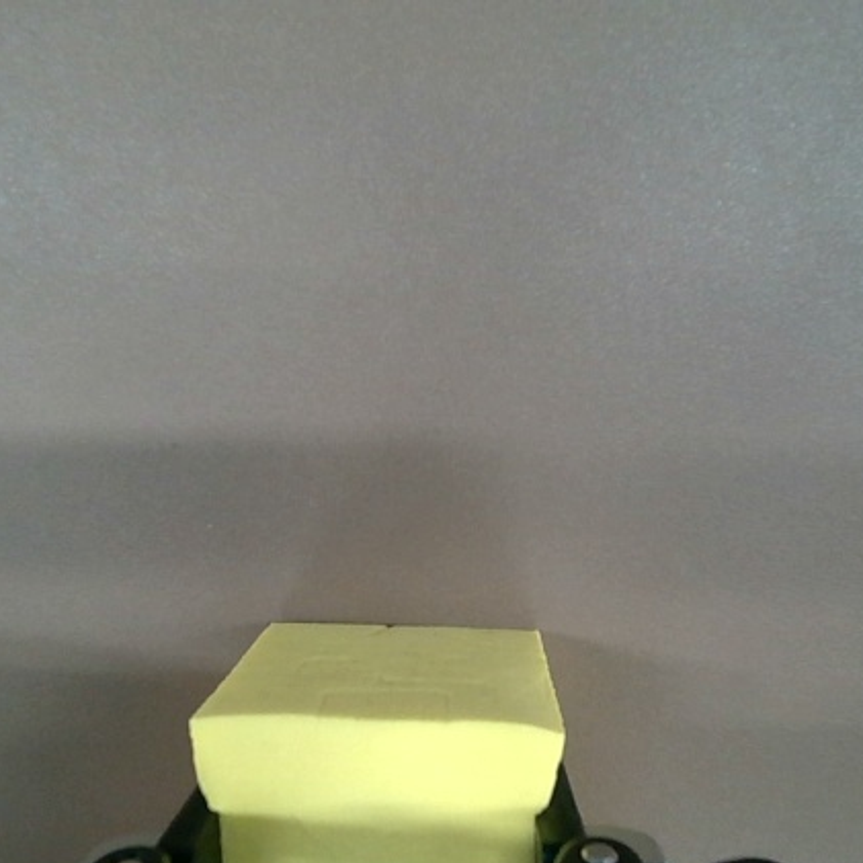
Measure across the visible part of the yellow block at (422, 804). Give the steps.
True size ≈ 5.5 cm
Endpoints: (210, 804), (544, 804)
Size in the image = 544 − 210 = 334 px
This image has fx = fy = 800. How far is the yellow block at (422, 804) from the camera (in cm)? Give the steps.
Distance = focal length × true size / size in the image = 800 × 5.5 / 334 = 13.2 cm
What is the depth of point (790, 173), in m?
0.160
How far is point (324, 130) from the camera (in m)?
0.164
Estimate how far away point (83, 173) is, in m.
0.169
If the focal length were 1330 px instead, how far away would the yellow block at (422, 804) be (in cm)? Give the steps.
Distance = focal length × true size / size in the image = 1330 × 5.5 / 334 = 21.9 cm
